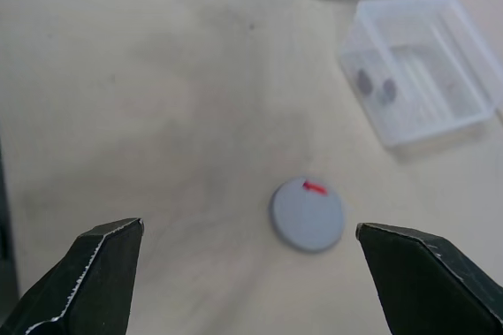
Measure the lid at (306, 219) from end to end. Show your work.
Actual span ≈ 4.9 cm
Edge pixels: (306, 178), (306, 251)
Span in pixels = 251 − 178 = 73 px
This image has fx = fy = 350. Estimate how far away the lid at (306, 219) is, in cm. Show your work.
Distance = focal length × actual span / span in pixels = 350 × 4.9 / 73 = 23.5 cm
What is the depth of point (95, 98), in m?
0.214
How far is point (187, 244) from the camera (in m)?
0.199
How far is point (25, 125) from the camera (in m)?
0.195
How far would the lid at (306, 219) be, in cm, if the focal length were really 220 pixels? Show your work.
Distance = focal length × actual span / span in pixels = 220 × 4.9 / 73 = 14.8 cm
